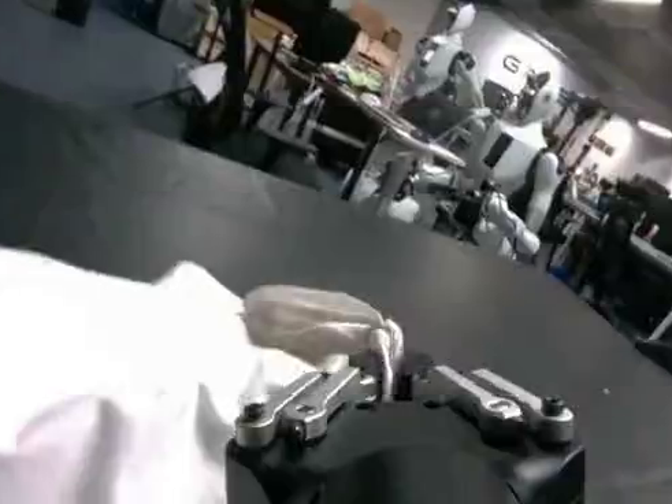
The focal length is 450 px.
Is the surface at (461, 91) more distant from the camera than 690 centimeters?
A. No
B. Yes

A.

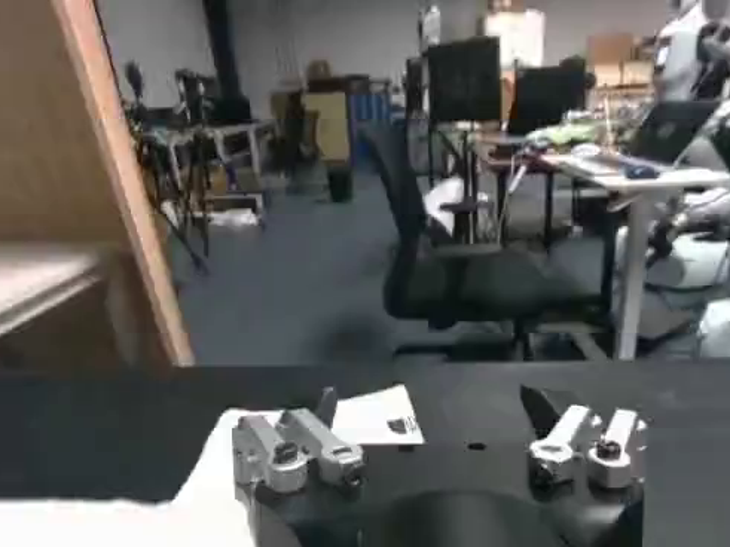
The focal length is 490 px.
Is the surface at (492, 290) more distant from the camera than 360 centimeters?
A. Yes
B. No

B.

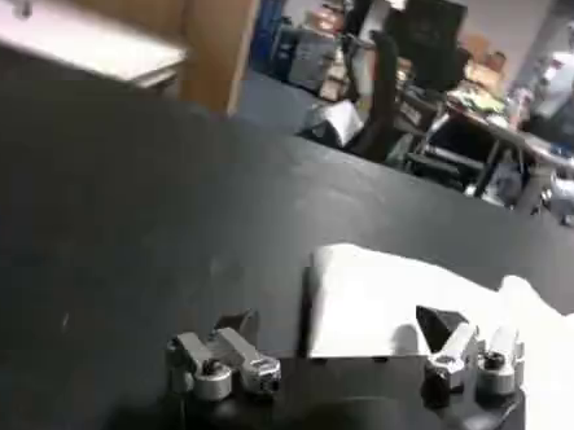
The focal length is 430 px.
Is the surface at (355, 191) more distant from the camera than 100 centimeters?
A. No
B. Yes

A.

